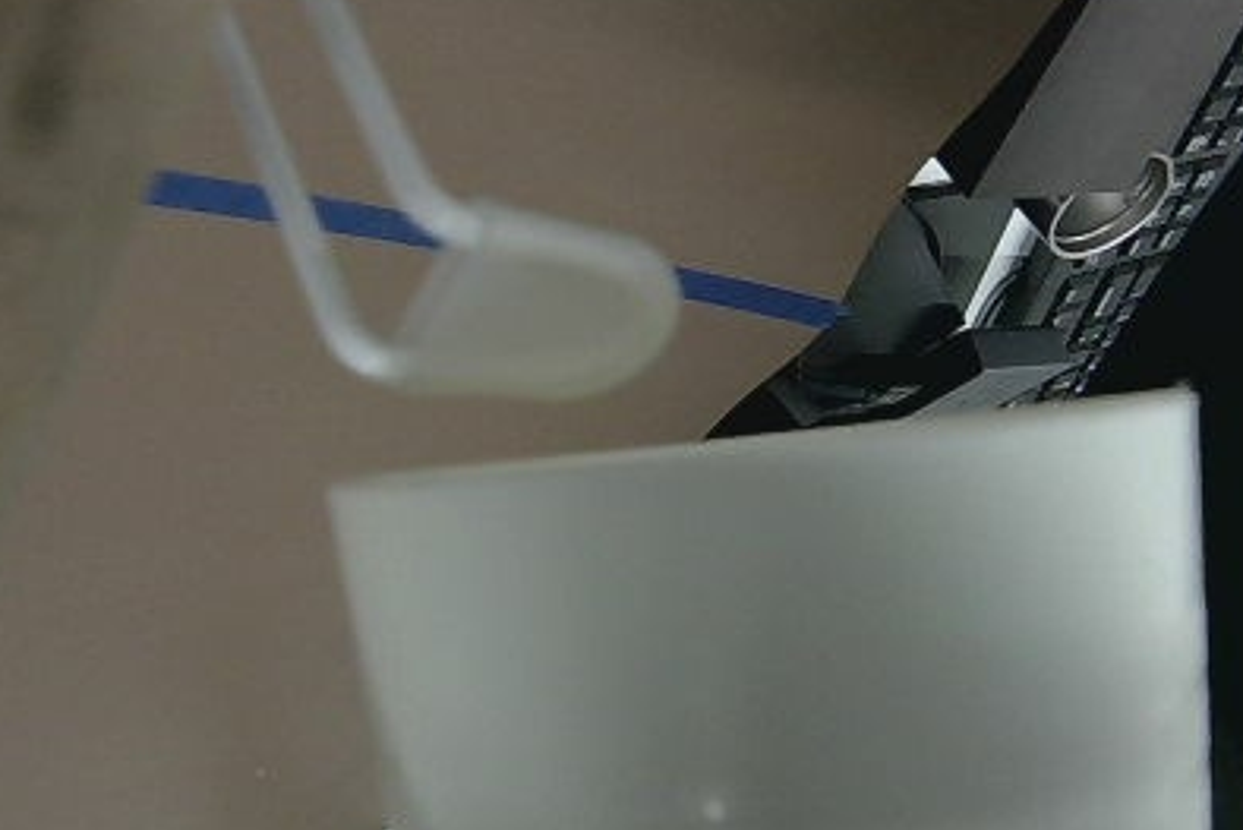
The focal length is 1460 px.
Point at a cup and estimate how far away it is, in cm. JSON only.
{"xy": [799, 740], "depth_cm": 11.2}
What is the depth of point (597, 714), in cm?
11.4
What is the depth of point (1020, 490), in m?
0.118
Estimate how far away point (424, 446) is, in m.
0.413
